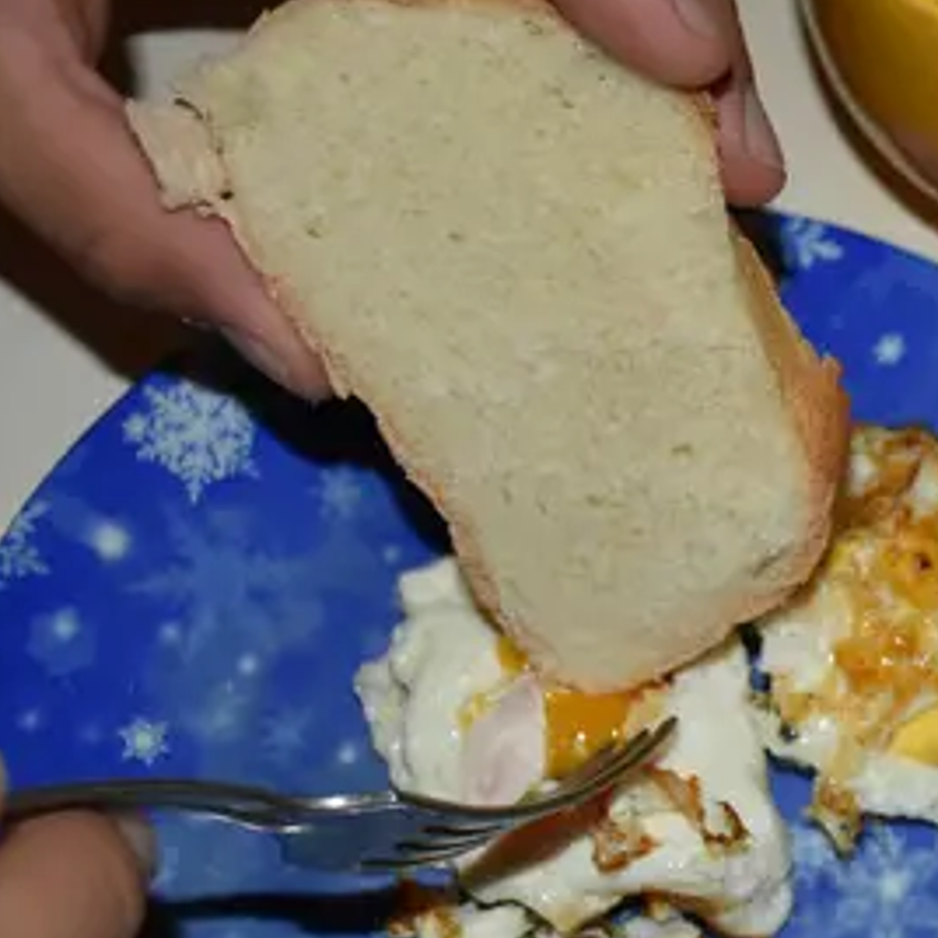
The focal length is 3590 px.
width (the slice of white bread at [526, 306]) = 5.8 cm
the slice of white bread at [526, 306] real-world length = 10.7 cm
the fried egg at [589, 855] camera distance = 51.9 cm
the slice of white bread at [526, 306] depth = 49.5 cm
